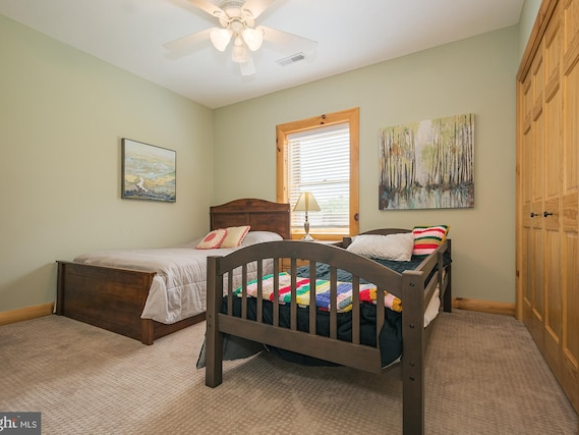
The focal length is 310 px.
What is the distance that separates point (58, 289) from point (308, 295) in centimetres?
267

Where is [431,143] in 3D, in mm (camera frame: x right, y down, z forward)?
(1393, -725, 3017)

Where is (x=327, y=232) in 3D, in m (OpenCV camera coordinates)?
(0.45, 0.18, 3.70)

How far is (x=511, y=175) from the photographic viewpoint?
8.90 feet

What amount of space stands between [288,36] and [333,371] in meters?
2.28

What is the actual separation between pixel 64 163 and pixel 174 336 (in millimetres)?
2024

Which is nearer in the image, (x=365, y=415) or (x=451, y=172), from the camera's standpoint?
(x=365, y=415)

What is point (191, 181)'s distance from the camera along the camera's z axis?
4.32 metres

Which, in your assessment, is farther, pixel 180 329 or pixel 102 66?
pixel 102 66

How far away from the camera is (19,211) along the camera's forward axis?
9.01 ft

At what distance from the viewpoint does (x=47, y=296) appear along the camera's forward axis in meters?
2.95

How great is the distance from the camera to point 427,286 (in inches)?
66.0

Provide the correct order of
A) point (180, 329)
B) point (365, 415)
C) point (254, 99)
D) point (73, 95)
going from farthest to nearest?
point (254, 99) > point (73, 95) > point (180, 329) > point (365, 415)

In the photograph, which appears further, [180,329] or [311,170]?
[311,170]

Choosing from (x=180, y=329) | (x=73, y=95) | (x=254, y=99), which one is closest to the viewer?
(x=180, y=329)

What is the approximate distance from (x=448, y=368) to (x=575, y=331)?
67 centimetres

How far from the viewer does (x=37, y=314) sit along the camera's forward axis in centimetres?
288

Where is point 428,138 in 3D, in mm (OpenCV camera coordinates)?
(1370, -779, 3033)

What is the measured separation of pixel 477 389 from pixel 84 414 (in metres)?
1.96

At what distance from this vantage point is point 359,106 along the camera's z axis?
3450mm

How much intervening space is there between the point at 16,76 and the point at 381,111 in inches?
133

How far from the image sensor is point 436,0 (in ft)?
7.88

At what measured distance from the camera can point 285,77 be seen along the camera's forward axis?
368cm
